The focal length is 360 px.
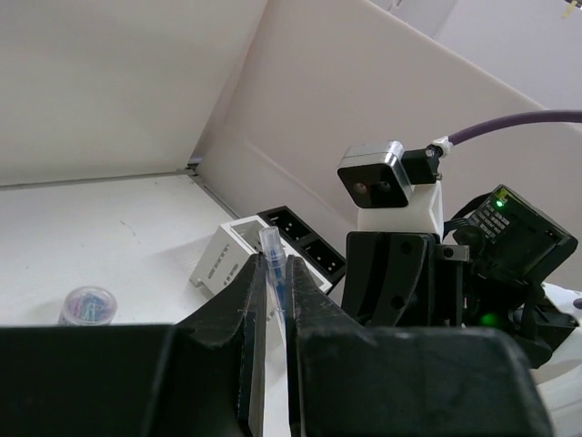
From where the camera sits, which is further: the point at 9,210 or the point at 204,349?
the point at 9,210

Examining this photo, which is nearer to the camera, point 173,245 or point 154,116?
point 173,245

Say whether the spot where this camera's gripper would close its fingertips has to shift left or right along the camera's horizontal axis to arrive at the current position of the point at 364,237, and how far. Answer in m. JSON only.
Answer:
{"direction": "right", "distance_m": 0.052}

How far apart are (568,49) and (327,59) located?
4.994ft

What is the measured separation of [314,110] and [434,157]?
619 millimetres

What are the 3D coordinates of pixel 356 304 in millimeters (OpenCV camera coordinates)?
(38, 49, 214)

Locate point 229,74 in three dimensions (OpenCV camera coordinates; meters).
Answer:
(-0.146, -0.341, 0.809)

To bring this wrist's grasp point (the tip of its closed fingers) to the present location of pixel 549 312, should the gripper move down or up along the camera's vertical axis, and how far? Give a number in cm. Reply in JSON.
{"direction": "down", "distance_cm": 5.9}

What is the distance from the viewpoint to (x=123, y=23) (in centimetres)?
54.7

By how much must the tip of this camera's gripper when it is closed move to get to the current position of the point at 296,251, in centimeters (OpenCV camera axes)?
(1.2, 3.4, 48.5)

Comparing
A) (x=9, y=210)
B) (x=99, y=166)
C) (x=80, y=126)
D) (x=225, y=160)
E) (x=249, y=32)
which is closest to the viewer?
(x=9, y=210)

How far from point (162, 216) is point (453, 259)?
0.629 m

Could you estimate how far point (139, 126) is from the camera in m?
0.712

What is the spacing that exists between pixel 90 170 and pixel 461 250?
0.705 meters

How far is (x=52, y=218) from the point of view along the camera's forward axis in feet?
1.864

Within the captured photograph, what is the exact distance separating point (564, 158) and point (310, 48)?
52.5 centimetres

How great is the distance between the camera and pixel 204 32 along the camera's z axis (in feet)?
2.210

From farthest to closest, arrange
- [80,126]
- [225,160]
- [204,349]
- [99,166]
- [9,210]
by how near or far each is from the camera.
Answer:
[225,160], [99,166], [80,126], [9,210], [204,349]

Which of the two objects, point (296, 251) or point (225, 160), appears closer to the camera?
point (296, 251)

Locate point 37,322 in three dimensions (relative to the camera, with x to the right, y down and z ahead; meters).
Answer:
(-0.315, 0.122, 0.433)

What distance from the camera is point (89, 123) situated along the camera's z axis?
62.2cm

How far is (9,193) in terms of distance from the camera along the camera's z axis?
56.2cm

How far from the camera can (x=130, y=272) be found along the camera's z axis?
56.9 centimetres

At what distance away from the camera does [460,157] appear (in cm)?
67.6

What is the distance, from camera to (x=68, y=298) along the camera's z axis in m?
0.423

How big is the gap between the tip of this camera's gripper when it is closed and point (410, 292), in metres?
0.090

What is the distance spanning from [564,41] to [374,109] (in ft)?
4.930
